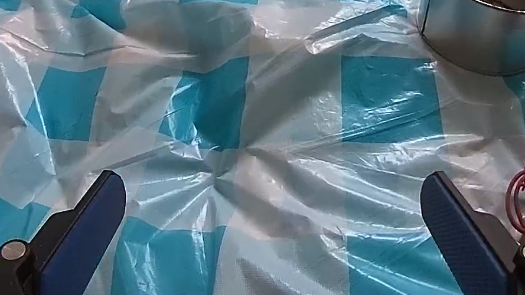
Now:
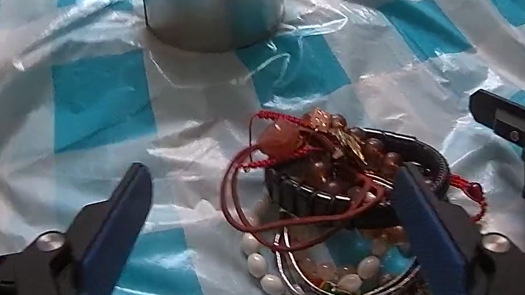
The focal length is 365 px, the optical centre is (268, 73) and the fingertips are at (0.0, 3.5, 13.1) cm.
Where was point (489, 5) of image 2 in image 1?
out of view
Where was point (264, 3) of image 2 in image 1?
out of view
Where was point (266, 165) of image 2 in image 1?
out of view
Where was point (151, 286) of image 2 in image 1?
[439, 280]
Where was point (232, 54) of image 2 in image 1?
[501, 80]
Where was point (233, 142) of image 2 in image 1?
[506, 161]
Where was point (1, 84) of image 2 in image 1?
[289, 63]
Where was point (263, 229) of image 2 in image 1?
out of view
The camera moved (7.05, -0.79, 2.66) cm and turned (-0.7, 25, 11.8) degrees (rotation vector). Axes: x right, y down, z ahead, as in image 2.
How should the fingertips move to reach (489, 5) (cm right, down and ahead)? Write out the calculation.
In image 1: out of view, so can't triangulate
Estimated depth ≈ 25.3 cm
Right of the camera ≈ 17.9 cm
Down from the camera ≈ -5.5 cm
Offset = (right, down, depth) - fingertips = (17.9, -5.5, 25.3) - (0.0, 3.5, 13.1) = (17.9, -9.0, 12.2) cm
Would closing now pinch that exact spot? no
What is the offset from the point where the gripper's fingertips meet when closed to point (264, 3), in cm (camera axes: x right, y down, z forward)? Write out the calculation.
In image 1: out of view, so can't triangulate
Estimated depth ≈ 21.3 cm
Right of the camera = (x - centre x) * depth / focal length = (264 - 268) * 21.3 / 365 = -0.2 cm
Down from the camera = (y - centre y) * depth / focal length = (3 - 73) * 21.3 / 365 = -4.1 cm
Offset = (right, down, depth) - fingertips = (-0.2, -4.1, 21.3) - (0.0, 3.5, 13.1) = (-0.2, -7.6, 8.2) cm
Would closing now pinch that exact spot? no
